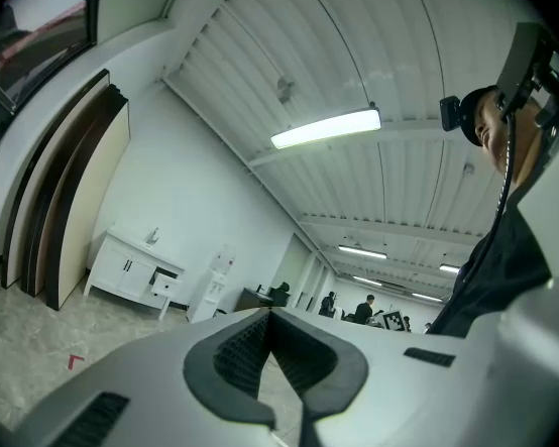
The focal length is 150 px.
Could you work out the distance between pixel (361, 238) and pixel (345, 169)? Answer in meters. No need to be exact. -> Approx. 2.2 m
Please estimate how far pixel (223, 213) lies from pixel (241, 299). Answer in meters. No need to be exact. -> Approx. 1.7 m
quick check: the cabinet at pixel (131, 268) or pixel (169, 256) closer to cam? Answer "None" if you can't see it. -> The cabinet at pixel (131, 268)
